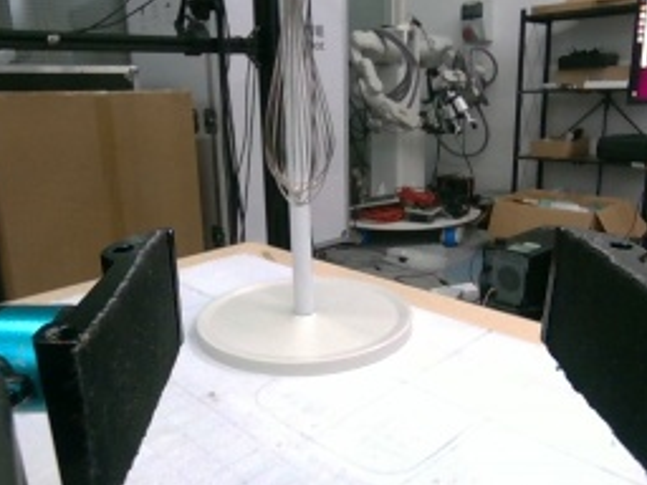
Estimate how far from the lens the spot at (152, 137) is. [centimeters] About 209.9 cm
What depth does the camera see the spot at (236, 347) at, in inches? About 18.6 in
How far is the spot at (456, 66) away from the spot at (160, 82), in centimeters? About 184.0 cm
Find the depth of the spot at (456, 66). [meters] About 3.452 m
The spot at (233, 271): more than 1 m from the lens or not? No
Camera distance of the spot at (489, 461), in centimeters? About 33.7 cm
